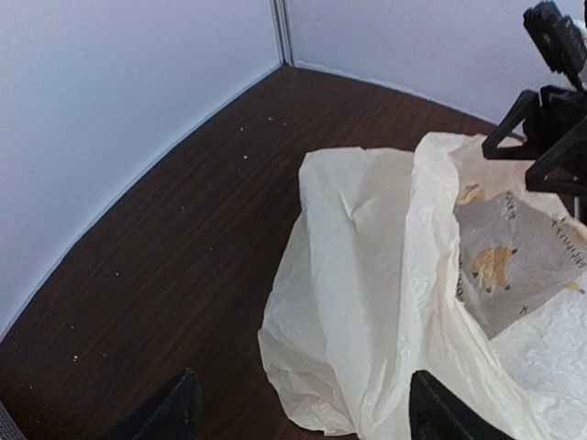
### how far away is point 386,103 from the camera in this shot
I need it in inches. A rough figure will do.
22 in

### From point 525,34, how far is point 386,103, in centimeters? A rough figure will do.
32 cm

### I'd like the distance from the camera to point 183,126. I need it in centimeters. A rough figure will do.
58 cm

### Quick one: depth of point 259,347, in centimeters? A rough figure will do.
32 cm

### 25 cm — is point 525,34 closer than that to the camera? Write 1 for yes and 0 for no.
0

